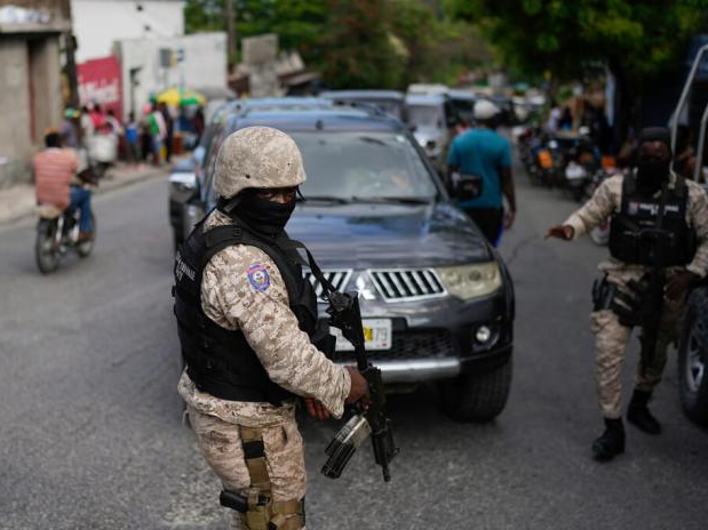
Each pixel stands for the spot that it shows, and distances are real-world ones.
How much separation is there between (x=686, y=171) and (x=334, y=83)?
4600 cm

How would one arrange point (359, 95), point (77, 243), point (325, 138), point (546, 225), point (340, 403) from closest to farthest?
point (340, 403) → point (325, 138) → point (77, 243) → point (546, 225) → point (359, 95)

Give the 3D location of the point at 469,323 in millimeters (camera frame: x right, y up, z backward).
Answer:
(617, -315, -5667)

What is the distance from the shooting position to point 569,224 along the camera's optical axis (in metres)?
5.58

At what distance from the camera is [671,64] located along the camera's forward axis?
1913cm

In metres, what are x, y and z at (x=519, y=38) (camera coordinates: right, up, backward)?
(3.09, 4.23, -19.78)

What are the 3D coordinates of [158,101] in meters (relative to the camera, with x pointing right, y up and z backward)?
(-5.23, 4.39, -28.40)

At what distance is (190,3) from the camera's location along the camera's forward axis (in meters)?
61.6

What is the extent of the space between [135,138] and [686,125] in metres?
16.8

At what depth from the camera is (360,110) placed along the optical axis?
26.6 feet

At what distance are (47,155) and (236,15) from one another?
49.6 metres

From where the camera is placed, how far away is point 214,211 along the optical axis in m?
3.29

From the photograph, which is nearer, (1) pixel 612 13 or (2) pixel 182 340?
(2) pixel 182 340

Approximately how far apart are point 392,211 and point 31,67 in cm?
1734

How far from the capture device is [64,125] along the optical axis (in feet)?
59.6

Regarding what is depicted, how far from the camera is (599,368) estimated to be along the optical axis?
564 cm

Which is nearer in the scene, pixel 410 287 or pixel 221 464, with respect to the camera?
pixel 221 464

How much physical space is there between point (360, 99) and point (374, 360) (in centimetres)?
1437

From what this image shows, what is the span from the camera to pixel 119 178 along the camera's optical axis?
74.0 feet

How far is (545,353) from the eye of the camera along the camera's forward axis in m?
7.79

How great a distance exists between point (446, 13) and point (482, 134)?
13.5 metres

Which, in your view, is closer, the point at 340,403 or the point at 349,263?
the point at 340,403

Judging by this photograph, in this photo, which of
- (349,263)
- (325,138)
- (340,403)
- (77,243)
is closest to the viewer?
(340,403)
